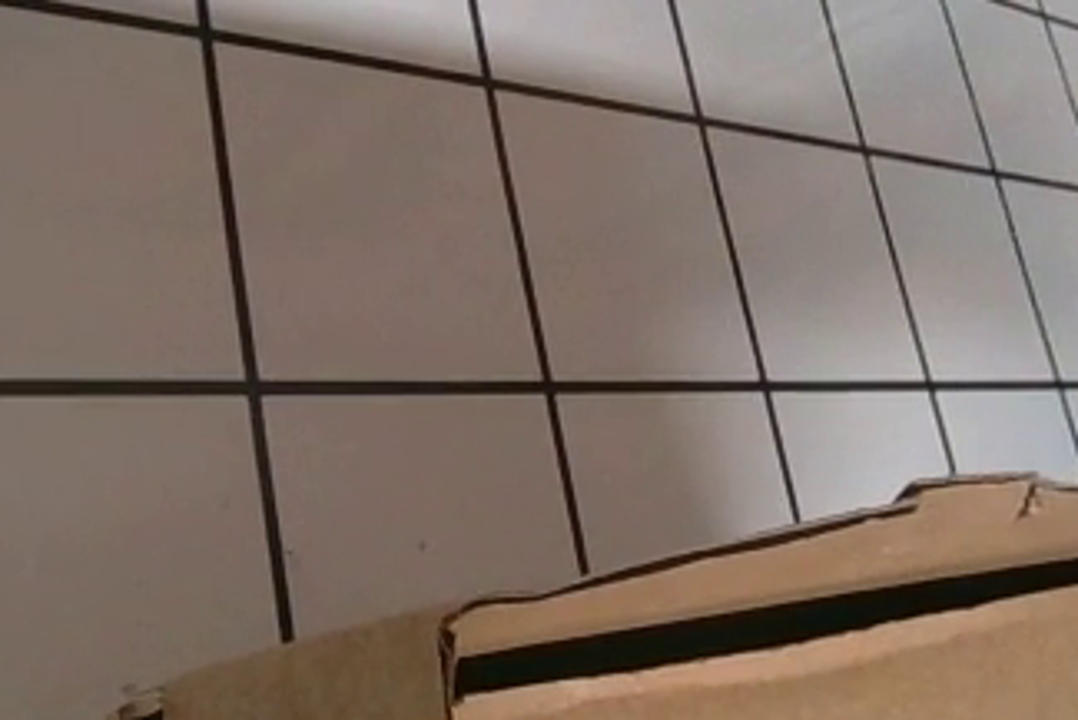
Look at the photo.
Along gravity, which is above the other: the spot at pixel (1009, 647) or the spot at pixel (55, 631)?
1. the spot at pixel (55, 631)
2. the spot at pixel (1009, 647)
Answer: 2
